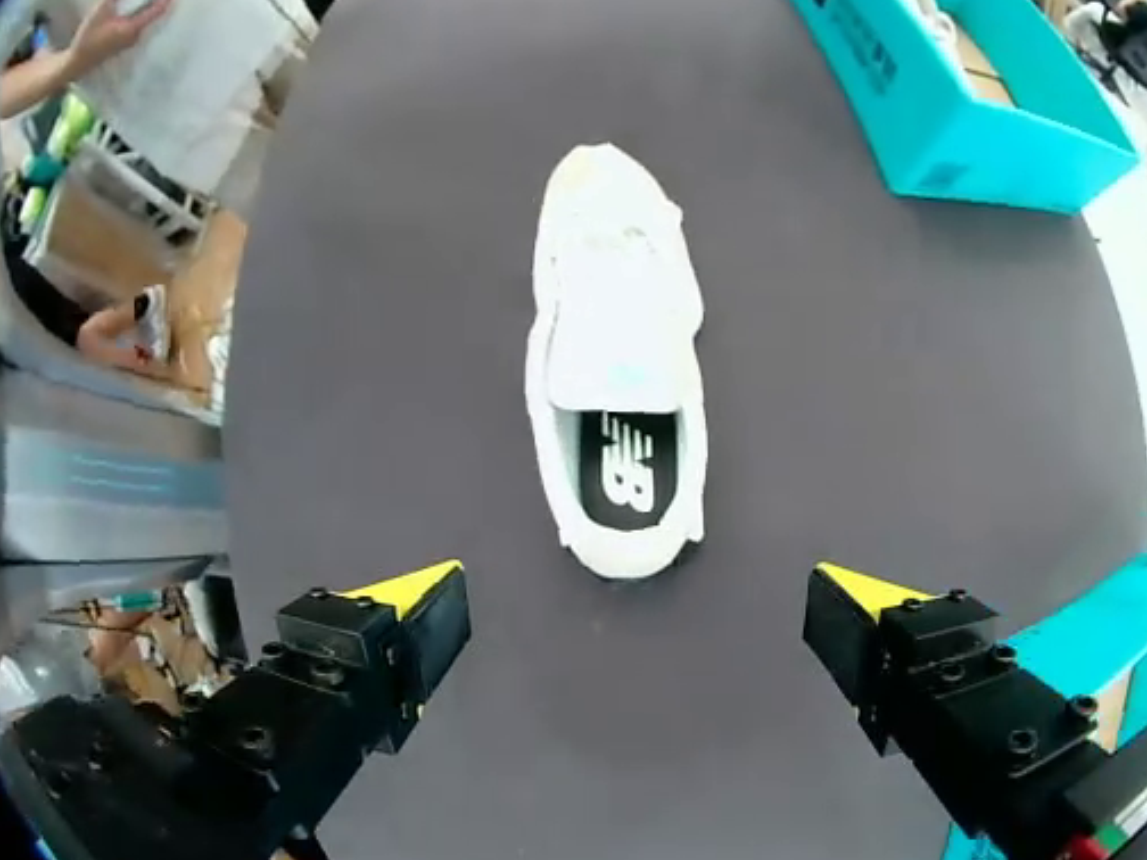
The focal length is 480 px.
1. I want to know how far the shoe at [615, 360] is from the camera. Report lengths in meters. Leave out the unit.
0.235
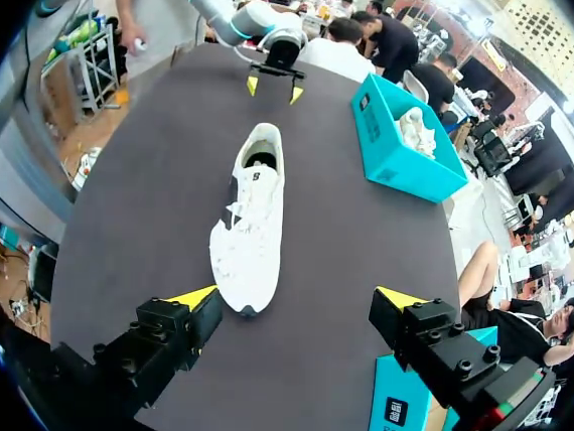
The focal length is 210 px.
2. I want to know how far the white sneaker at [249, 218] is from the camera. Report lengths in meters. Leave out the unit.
0.286
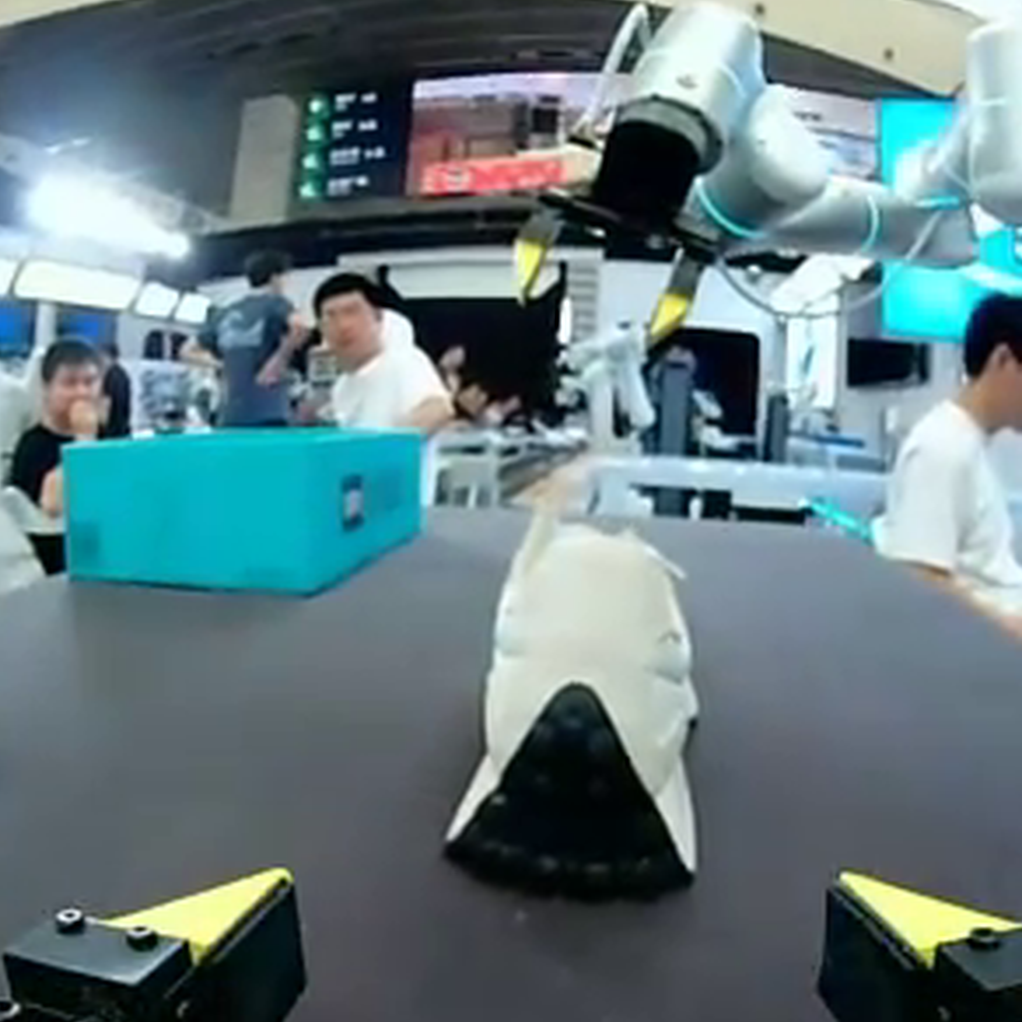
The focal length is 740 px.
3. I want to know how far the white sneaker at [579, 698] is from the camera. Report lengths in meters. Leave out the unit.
0.231
